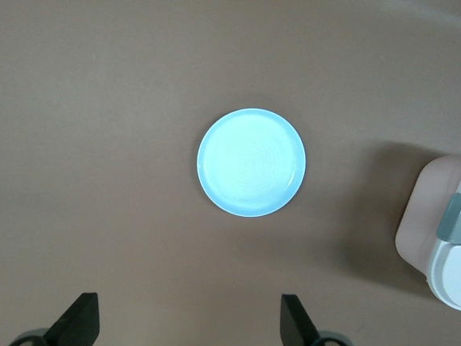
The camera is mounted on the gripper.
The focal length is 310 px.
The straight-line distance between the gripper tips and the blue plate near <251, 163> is forty-one centimetres.
